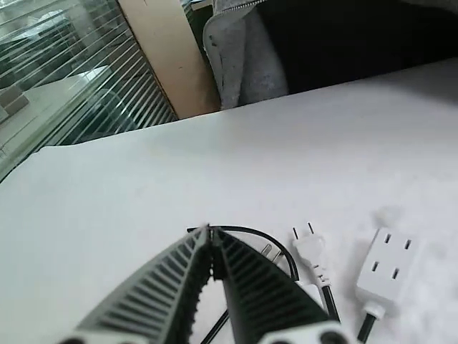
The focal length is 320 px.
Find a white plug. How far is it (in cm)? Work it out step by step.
Location: (387, 271)
Edge pixels: (373, 315), (400, 233)
Apparent size = sqrt((400 - 373)^2 + (315 - 233)^2) = 86 px
True size ≈ 5.4 cm
Distance = focal length * true size / apparent size = 320 * 5.4 / 86 = 20.1 cm
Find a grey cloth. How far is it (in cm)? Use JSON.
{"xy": [248, 73], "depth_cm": 37.0}
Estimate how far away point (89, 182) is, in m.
0.343
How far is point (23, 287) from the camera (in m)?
0.267
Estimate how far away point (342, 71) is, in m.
0.384
